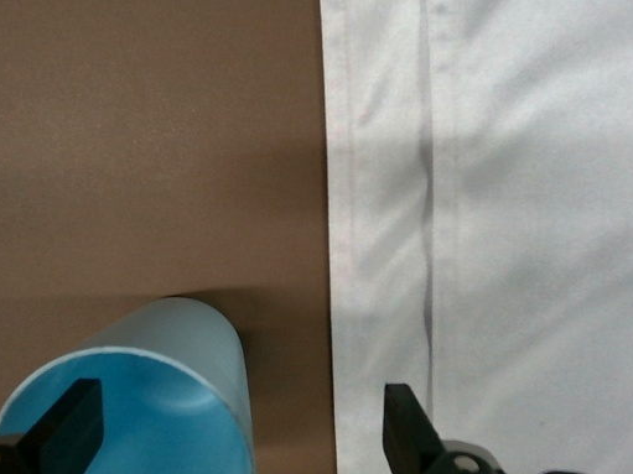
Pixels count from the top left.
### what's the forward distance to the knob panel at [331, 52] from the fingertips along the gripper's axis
Not in the image.

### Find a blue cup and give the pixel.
[148, 417]

